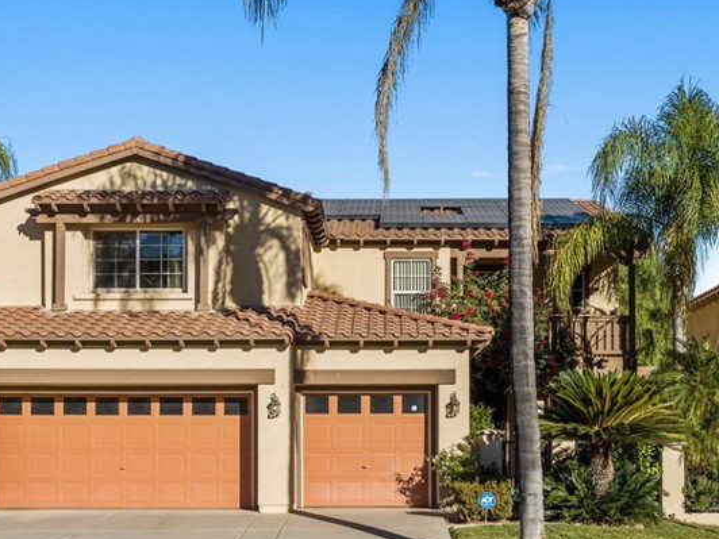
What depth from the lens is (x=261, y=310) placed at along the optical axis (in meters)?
19.7

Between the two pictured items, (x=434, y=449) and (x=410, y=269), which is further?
(x=410, y=269)

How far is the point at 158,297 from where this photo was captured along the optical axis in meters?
19.9

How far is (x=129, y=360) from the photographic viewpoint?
1839 centimetres

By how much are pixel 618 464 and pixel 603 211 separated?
662 centimetres

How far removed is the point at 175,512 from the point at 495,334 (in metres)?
7.80

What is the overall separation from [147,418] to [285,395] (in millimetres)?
2754

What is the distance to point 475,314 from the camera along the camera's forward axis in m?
22.4

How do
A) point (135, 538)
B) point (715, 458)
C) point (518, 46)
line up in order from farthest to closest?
point (715, 458)
point (135, 538)
point (518, 46)

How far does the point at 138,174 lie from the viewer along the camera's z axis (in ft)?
66.8

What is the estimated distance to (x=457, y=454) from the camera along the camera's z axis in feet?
59.5

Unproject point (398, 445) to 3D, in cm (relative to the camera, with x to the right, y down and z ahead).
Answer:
(73, 336, 1926)

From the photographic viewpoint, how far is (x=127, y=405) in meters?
18.9

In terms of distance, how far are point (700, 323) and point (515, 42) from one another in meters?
21.3

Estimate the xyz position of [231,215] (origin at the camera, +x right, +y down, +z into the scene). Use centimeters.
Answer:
(-250, -105, 1987)

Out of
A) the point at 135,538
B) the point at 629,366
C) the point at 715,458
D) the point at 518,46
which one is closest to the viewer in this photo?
the point at 518,46

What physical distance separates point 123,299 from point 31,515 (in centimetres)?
451

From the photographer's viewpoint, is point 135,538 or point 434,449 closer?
point 135,538

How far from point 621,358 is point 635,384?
6.23m

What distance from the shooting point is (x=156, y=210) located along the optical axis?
769 inches

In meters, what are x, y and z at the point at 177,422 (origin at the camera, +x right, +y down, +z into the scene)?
(-3.43, 2.88, 18.94)

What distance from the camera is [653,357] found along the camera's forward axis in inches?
1295
